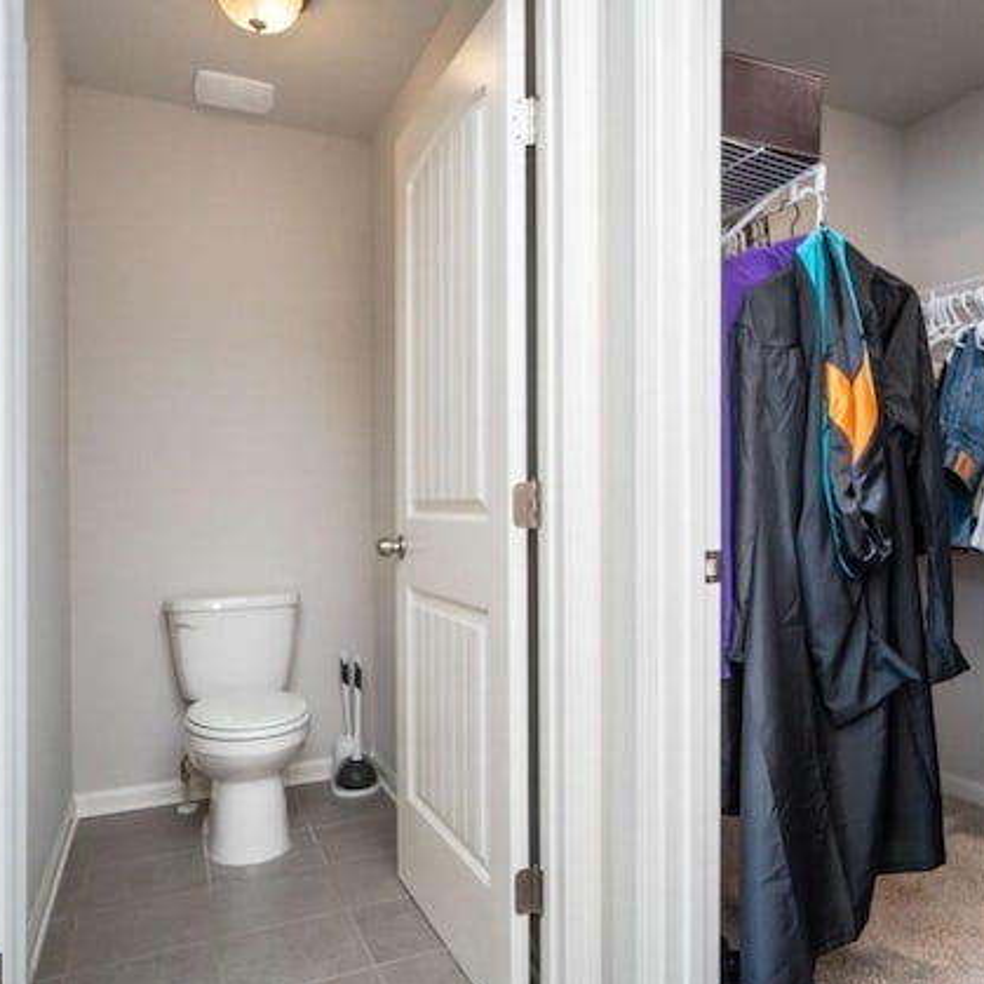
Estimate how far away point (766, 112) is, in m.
1.627
